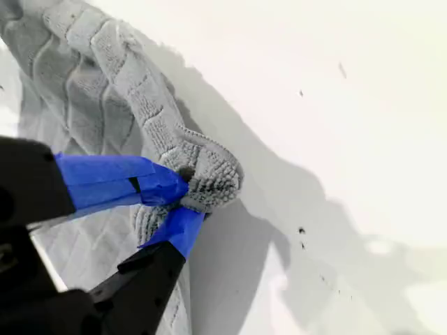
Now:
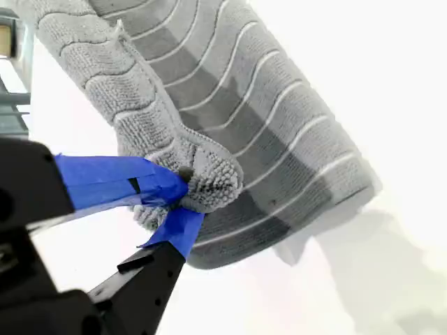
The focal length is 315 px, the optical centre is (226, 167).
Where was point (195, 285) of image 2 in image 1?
out of view
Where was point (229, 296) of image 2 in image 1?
out of view
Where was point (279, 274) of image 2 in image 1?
out of view
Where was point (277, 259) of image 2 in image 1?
out of view
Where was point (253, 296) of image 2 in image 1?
out of view
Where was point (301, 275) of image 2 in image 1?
out of view
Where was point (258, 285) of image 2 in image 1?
out of view
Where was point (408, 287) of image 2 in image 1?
out of view
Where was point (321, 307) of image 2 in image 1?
out of view
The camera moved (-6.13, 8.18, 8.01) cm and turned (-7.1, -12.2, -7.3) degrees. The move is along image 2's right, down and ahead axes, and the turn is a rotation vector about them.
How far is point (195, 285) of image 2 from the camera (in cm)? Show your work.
Match in image 1: out of view, so can't triangulate
Depth ≈ 30.0 cm
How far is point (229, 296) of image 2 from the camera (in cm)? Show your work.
Match in image 1: out of view, so can't triangulate
Depth ≈ 26.9 cm
